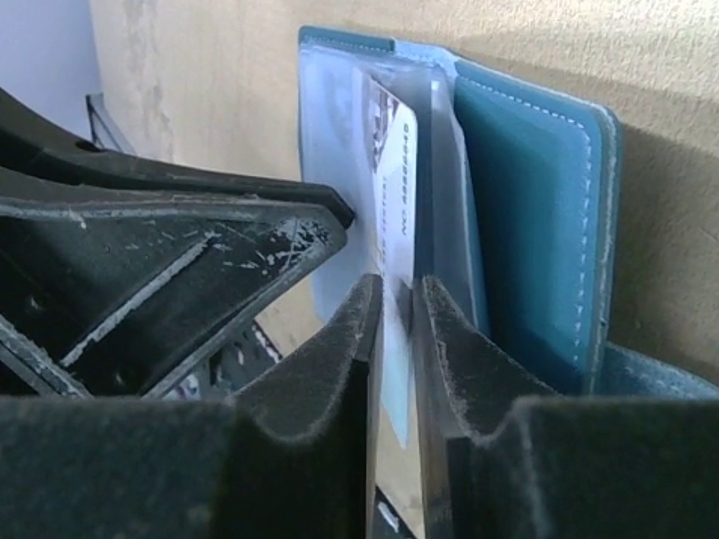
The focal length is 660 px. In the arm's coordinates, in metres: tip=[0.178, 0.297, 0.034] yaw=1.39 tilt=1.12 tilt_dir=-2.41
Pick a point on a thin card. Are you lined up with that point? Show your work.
Thin card: pixel (389, 125)
Spot straight below the gripper: (398, 285)
Gap right in the picture ≈ -0.005 m
Gap up in the picture ≈ 0.036 m
Picture right, in the arm's axes = (cos(yaw), sin(yaw)) = (cos(1.39), sin(1.39)) = (0.180, 0.984)
Picture up, in the arm's axes = (-sin(yaw), cos(yaw)) = (-0.984, 0.180)
Move = gap right × picture right + gap up × picture up = -0.005 × (0.180, 0.984) + 0.036 × (-0.984, 0.180) = (-0.036, 0.002) m
Goal = tip + move = (0.178, 0.297) + (-0.036, 0.002) = (0.142, 0.299) m
Distance to move = √((-0.036)² + 0.002²) = 0.036 m
Lined up (within 0.02 m)? 0.036 ≥ 0.02, so no
